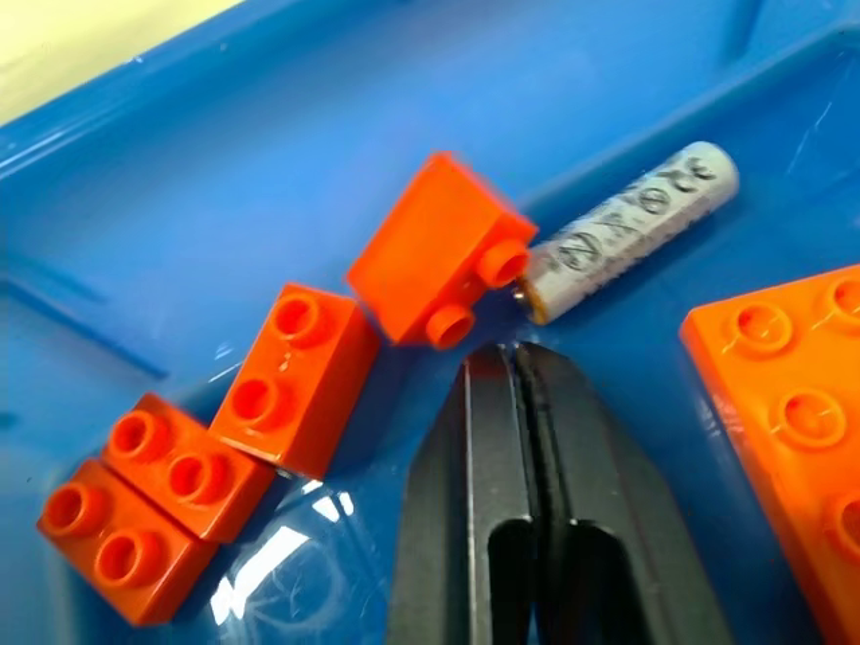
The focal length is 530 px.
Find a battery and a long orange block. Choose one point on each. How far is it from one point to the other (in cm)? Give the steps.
Battery: pixel (694, 182), depth ≈ 10.7 cm
Long orange block: pixel (452, 242), depth ≈ 9.8 cm
Gap in the image plane ≈ 5.2 cm
Depth gap = 10.7 - 9.8 = 0.9 cm
Total distance = sqrt(gap in the image plane^2 + depth gap^2) = sqrt(5.2^2 + 0.9^2) = 5.3 cm
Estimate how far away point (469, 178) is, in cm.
10.0
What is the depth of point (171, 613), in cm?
9.5
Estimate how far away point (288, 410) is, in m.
0.092
